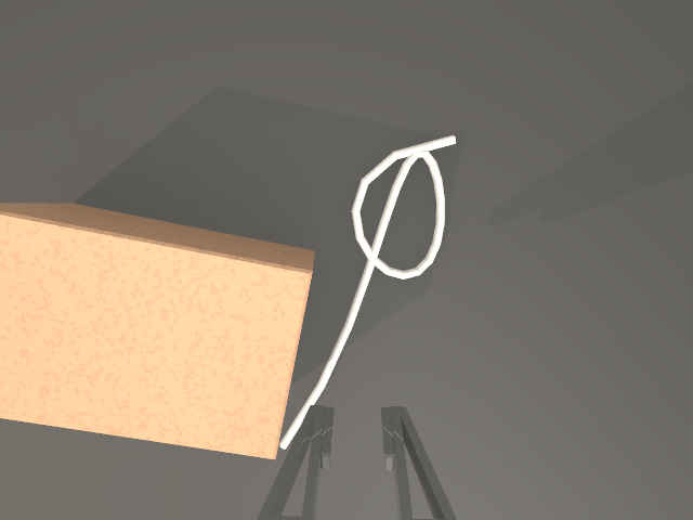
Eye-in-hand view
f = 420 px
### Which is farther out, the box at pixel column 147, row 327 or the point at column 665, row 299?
The point at column 665, row 299 is the more distant one.

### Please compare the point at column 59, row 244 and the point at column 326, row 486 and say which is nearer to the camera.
The point at column 59, row 244 is in front.

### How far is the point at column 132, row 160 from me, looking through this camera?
Maybe 14 cm.

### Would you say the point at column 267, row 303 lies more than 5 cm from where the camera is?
yes

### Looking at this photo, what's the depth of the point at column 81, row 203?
About 14 cm from the camera.

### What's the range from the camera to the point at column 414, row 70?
Depth: 14 cm.

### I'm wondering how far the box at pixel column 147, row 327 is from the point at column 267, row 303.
approx 3 cm

